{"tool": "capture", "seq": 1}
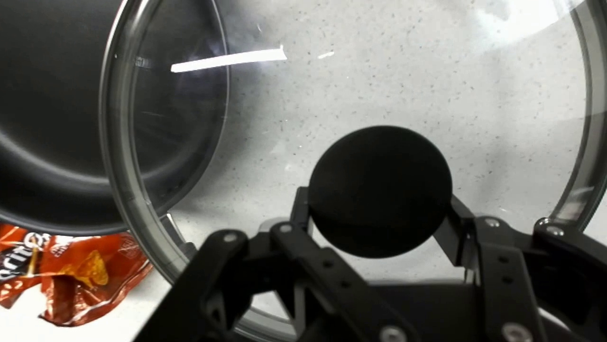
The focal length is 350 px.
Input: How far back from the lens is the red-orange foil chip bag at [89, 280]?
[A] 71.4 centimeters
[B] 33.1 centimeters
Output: [B]
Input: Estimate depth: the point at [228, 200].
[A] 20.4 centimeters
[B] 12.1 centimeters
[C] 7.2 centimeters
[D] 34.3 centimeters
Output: [D]
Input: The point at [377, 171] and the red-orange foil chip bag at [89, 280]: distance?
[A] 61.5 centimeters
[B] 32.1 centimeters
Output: [B]
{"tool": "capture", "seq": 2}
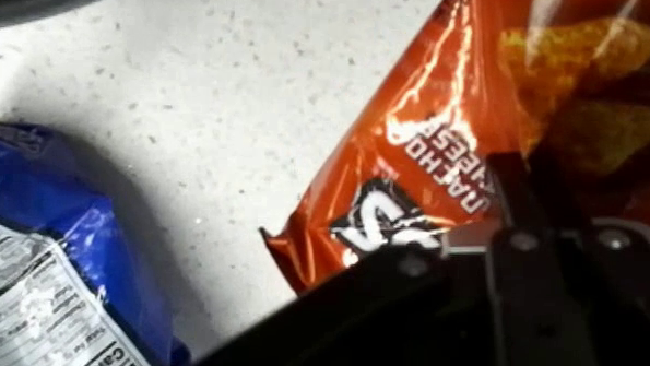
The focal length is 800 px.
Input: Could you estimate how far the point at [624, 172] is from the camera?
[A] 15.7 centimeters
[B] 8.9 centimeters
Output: [A]
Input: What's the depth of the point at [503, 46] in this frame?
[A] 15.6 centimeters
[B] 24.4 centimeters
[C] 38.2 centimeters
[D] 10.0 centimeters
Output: [A]
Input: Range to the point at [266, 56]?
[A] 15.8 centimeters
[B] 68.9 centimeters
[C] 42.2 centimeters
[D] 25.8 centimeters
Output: [D]
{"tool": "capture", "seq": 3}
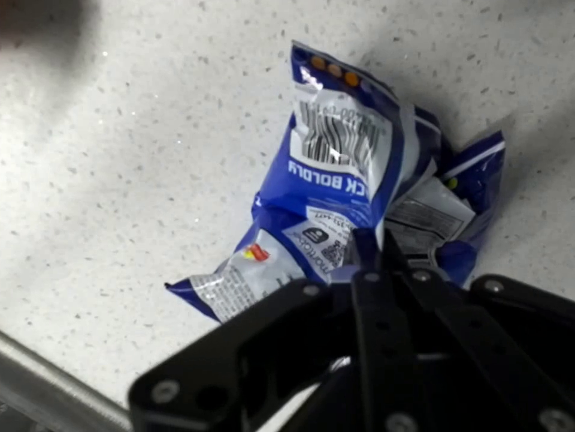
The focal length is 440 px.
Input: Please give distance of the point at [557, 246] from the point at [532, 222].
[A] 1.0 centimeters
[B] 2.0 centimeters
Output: [B]
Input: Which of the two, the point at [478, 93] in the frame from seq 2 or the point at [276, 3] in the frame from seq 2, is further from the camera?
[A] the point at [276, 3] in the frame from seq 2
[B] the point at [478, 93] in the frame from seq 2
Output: [A]
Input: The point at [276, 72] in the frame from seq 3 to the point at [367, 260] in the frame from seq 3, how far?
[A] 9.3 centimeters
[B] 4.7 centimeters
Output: [A]
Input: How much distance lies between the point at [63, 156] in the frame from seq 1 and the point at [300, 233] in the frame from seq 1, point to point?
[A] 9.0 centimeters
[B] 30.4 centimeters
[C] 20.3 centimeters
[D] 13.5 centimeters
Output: [B]
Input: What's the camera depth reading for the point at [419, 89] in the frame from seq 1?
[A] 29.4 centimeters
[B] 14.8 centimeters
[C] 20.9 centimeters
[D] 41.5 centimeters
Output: [A]
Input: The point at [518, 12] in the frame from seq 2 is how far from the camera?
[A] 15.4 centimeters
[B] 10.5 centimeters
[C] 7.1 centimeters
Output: [A]
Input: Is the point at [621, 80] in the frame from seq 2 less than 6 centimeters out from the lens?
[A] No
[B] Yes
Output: [A]
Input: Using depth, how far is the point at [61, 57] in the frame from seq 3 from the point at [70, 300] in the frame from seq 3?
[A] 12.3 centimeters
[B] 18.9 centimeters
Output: [A]
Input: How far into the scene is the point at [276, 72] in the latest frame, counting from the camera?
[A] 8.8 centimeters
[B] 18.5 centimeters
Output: [B]
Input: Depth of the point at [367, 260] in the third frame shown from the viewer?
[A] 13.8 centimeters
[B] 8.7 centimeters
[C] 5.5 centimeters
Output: [A]
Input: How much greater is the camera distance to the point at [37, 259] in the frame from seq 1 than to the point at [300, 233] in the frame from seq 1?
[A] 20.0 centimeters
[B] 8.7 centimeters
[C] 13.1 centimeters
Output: [A]
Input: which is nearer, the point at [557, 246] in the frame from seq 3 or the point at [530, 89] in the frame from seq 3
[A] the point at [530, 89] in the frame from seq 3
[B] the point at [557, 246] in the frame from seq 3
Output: [A]
